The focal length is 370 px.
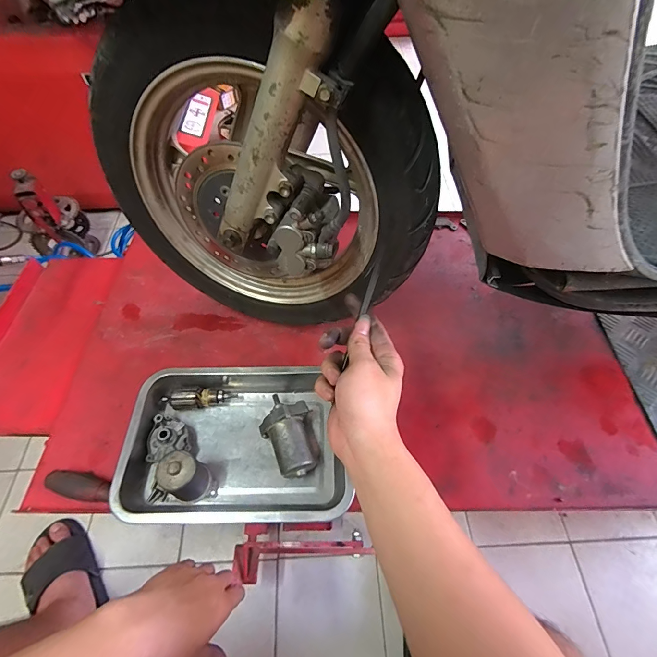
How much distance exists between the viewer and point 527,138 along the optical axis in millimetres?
213

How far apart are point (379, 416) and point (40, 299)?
0.731 meters

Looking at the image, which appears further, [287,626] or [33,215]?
[33,215]

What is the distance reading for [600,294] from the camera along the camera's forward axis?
36.7 centimetres

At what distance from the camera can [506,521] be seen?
752mm

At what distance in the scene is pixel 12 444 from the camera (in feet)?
2.947

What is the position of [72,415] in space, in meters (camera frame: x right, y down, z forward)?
(-0.396, 0.135, 0.569)

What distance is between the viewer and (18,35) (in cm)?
90.7

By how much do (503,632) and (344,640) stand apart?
22.97 inches

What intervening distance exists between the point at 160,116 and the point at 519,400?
0.630 metres

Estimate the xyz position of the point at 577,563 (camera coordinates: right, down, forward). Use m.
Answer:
(0.485, 0.457, 0.718)

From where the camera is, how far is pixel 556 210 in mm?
252

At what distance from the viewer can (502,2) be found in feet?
0.530

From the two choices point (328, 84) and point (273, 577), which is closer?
point (328, 84)

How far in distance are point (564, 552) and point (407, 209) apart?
756 millimetres

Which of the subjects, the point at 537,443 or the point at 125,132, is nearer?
the point at 125,132

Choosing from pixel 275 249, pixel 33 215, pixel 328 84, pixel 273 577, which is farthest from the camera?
pixel 33 215

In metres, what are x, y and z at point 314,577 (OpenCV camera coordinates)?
(-0.028, 0.488, 0.721)

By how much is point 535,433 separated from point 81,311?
2.637ft

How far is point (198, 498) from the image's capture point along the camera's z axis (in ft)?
1.635

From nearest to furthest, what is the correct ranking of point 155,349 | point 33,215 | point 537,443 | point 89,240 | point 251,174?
point 251,174 < point 537,443 < point 155,349 < point 33,215 < point 89,240

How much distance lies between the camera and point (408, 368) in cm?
60.6

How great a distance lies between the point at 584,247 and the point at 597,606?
0.760 meters
